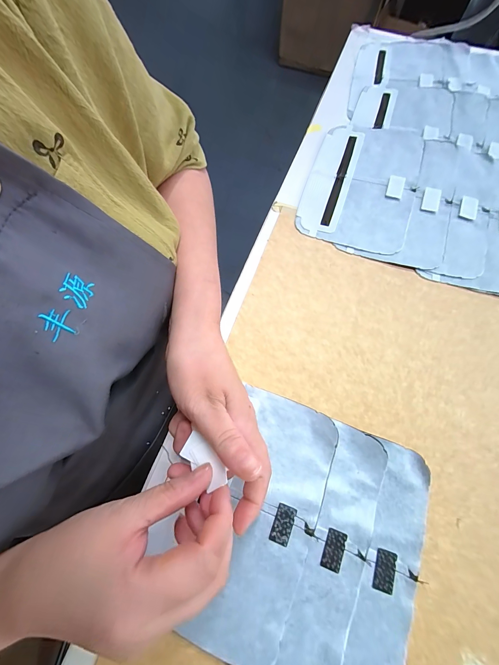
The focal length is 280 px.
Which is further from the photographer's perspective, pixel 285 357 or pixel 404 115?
pixel 404 115

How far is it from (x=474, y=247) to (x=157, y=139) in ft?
1.162

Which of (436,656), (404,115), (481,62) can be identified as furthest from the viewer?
(481,62)

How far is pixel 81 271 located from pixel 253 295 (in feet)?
0.588

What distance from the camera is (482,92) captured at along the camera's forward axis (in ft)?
1.347

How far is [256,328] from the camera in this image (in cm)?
29.3

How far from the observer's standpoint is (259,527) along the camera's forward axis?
233 mm

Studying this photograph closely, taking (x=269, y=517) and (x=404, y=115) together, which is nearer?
(x=269, y=517)

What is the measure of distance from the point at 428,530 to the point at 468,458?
75 millimetres

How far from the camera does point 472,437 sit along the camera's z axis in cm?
25.9

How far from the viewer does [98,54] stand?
0.154 metres

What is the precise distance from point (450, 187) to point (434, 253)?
0.104 m

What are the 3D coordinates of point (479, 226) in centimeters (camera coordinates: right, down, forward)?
(27.8, -12.9, 33.3)

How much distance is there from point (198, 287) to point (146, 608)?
0.195 meters

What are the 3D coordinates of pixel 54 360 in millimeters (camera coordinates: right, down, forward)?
(-108, 16, 152)

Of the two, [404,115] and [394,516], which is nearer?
[394,516]

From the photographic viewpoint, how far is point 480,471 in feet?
0.826

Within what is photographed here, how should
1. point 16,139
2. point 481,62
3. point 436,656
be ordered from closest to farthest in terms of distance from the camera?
point 16,139 < point 436,656 < point 481,62

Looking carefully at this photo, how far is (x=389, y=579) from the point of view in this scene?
0.223 m

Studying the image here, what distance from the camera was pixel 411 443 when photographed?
0.259m

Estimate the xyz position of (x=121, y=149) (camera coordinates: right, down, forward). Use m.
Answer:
(-0.082, -0.117, 0.175)

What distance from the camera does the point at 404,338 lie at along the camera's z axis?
290 mm

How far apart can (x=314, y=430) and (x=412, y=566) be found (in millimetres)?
129
